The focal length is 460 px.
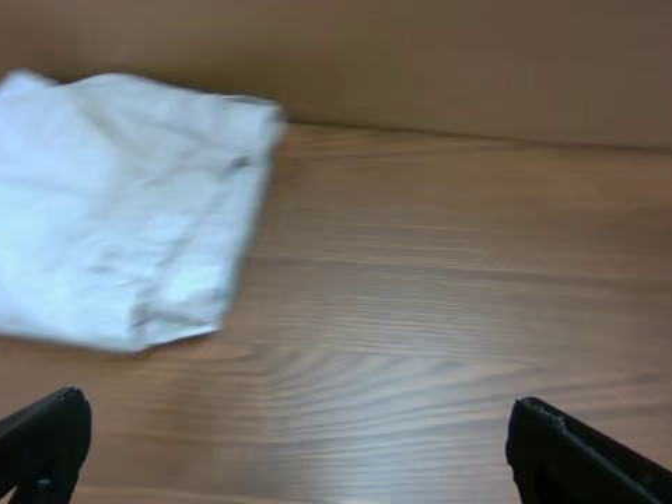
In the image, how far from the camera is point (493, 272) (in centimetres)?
46.6

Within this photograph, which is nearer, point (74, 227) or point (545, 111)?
point (74, 227)

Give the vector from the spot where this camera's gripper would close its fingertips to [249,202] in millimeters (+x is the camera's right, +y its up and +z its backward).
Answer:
(-65, 76, -286)

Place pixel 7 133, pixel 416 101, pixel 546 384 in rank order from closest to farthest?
pixel 7 133 < pixel 546 384 < pixel 416 101

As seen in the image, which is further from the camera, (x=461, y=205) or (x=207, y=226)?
(x=461, y=205)

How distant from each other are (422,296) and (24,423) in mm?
400

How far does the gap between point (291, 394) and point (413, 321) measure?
13.2 cm

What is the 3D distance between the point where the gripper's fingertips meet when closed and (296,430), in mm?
315

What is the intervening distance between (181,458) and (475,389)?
261mm

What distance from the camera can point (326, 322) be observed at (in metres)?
0.427

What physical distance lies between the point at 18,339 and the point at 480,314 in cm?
42.9

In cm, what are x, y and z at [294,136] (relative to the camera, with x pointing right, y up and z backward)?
(-4.7, 13.0, -50.9)

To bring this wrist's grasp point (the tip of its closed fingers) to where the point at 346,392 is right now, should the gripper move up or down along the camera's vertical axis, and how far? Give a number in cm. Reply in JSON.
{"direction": "down", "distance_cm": 9.0}

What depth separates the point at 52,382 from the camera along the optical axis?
1.238 feet

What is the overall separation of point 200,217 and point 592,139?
442 millimetres

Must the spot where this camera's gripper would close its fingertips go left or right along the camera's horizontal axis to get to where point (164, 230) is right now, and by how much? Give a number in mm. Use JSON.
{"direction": "left", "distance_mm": 127}

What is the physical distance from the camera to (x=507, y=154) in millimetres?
528

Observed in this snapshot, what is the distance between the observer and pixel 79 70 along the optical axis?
45.2 centimetres

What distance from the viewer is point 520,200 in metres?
0.504

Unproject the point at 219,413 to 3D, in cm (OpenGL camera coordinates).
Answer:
(-10.1, -13.9, -38.3)

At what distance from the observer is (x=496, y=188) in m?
0.508

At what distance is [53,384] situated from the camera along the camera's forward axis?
0.377 m

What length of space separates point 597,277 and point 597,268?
0.011 meters

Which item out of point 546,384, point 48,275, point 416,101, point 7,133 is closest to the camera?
point 48,275

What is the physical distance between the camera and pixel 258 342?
1.352 ft

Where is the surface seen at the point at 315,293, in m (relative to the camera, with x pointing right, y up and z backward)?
(-0.020, -0.040, -0.437)
